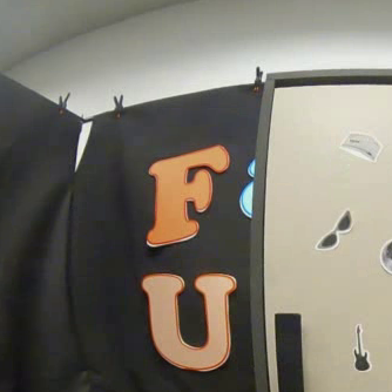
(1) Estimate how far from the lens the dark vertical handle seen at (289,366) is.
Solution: 0.37 m
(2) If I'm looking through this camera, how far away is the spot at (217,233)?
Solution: 1.05 m
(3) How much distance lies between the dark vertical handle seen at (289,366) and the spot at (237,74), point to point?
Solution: 1.26 m
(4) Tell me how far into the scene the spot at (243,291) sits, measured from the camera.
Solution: 0.95 m
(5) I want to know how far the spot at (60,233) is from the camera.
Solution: 1.29 m
